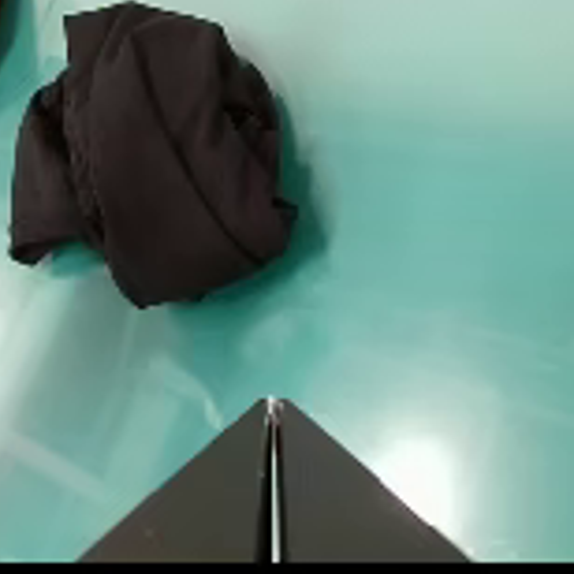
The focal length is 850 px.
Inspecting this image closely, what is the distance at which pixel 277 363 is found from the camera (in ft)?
1.648

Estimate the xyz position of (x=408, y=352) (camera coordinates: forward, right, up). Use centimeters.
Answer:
(47.1, 6.6, -3.6)

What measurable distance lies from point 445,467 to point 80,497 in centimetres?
23.1

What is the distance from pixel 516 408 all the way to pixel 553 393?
0.019 m

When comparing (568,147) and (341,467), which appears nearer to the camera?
(341,467)

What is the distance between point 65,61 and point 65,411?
0.954 ft

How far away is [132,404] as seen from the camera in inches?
21.11

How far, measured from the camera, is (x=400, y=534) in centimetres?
11.3

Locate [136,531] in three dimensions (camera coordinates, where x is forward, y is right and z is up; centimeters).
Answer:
(11.0, -2.0, -3.2)

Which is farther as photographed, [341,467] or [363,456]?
[363,456]

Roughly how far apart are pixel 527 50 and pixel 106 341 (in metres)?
0.315

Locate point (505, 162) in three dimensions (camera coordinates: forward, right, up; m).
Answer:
(0.486, 0.121, 0.069)

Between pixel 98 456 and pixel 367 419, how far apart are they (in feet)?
0.586

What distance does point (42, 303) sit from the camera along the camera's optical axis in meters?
0.597

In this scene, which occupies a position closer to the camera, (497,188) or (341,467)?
(341,467)

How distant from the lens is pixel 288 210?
49.2 cm

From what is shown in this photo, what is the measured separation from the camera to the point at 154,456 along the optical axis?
51.6cm

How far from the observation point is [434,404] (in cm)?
45.5

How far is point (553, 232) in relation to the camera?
0.460m

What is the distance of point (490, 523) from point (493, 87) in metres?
0.245

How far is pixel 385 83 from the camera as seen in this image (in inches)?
21.13
